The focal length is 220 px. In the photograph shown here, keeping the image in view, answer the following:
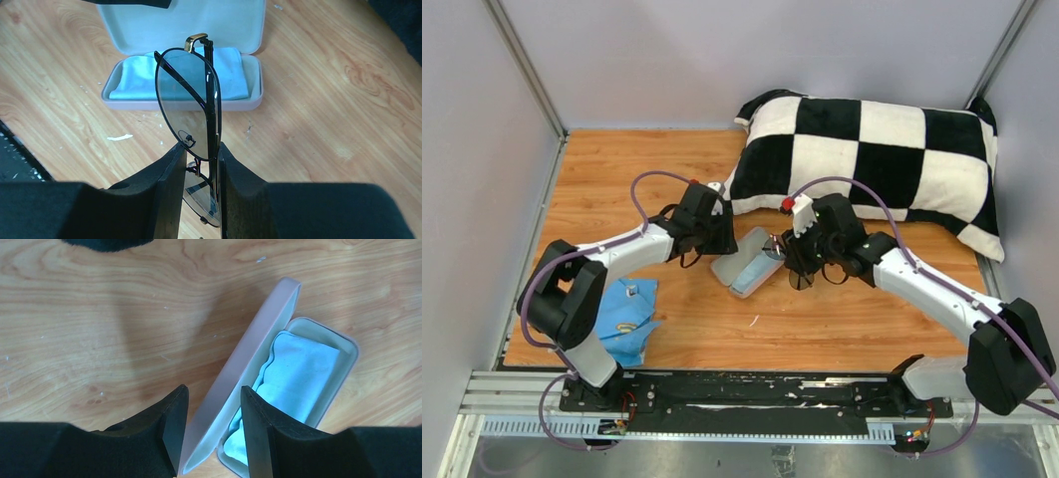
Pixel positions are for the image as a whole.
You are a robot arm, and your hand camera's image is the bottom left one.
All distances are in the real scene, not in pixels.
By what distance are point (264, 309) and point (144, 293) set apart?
0.09m

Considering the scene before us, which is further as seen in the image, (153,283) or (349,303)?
(349,303)

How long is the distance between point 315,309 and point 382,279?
0.10 m

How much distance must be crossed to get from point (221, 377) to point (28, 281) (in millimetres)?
142

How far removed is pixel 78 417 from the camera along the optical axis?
0.552 ft

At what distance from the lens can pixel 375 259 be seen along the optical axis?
24.1cm

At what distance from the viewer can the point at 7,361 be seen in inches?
5.67

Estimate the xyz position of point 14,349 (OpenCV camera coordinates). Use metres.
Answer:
(-0.136, -0.007, 0.144)

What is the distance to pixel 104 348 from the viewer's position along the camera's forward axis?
0.536ft

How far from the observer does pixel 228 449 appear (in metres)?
0.20

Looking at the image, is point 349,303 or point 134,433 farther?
point 349,303

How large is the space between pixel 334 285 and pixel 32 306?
0.882ft

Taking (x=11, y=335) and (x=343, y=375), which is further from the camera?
(x=343, y=375)

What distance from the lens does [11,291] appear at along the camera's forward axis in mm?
137

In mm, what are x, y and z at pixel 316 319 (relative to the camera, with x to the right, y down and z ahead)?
(110, -44, 230)

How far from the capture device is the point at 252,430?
0.328 feet

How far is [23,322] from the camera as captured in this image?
0.14 meters
